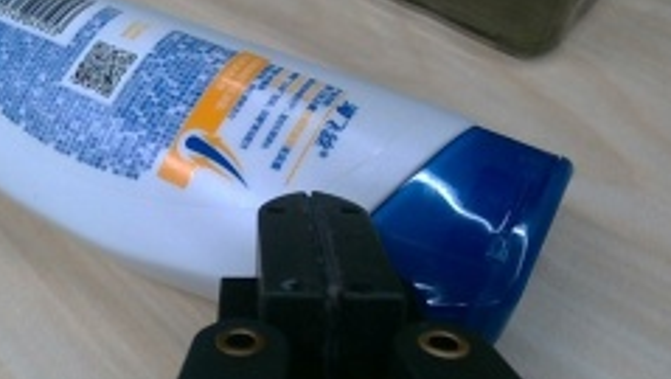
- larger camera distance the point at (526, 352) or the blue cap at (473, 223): the point at (526, 352)
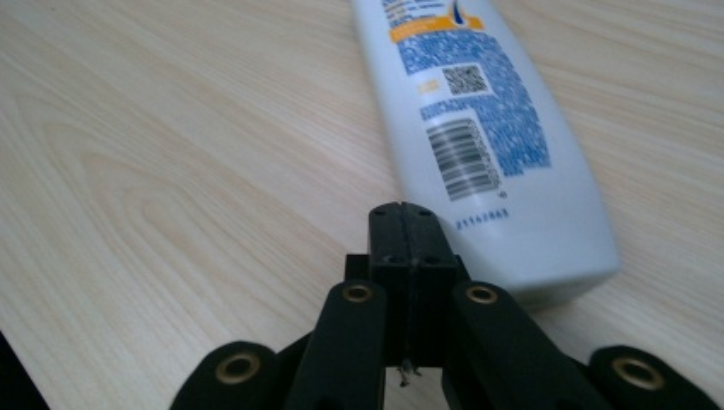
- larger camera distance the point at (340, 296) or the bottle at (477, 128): the bottle at (477, 128)
